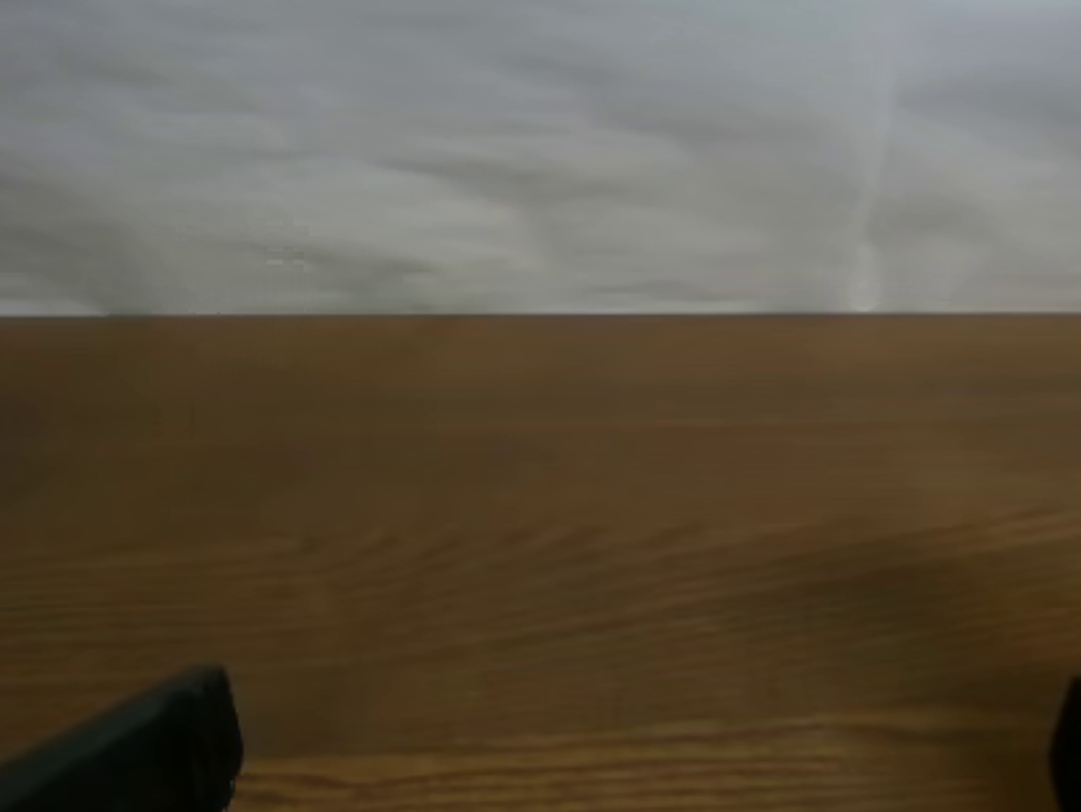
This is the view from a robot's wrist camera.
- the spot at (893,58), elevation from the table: 190 millimetres
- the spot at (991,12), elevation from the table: 222 millimetres
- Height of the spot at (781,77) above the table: 175 millimetres
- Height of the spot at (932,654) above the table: 0 millimetres
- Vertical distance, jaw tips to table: 180 millimetres
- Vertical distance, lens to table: 259 millimetres
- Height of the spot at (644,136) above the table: 133 millimetres
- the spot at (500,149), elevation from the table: 122 millimetres
